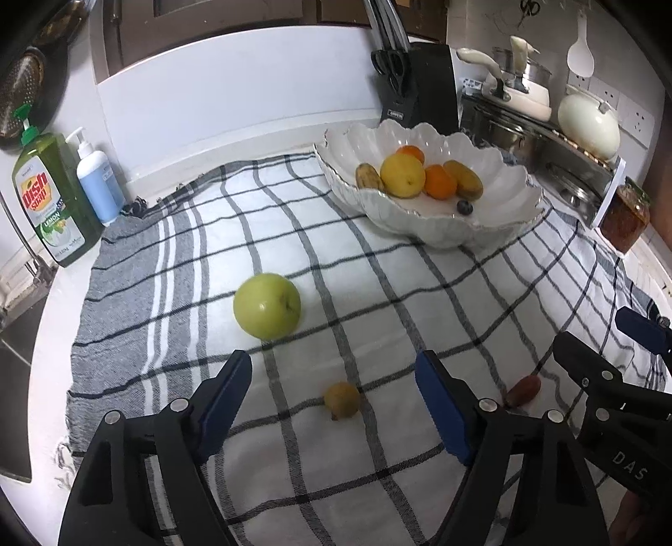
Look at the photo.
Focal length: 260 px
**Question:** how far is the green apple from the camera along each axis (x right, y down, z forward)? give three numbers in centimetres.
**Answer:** (-4.2, 1.3, 16.4)

